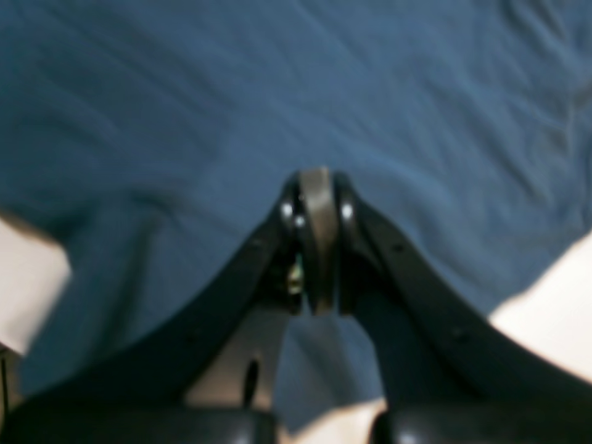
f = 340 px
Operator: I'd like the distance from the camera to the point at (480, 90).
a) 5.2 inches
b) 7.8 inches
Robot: b) 7.8 inches
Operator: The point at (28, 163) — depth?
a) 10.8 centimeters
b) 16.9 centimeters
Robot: b) 16.9 centimeters
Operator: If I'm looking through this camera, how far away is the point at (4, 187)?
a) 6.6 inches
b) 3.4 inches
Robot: a) 6.6 inches
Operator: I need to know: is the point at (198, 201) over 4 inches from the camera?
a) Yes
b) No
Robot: a) Yes
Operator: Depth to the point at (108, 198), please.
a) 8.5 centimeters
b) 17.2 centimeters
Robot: b) 17.2 centimeters
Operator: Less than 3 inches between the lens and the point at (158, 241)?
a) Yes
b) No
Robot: b) No
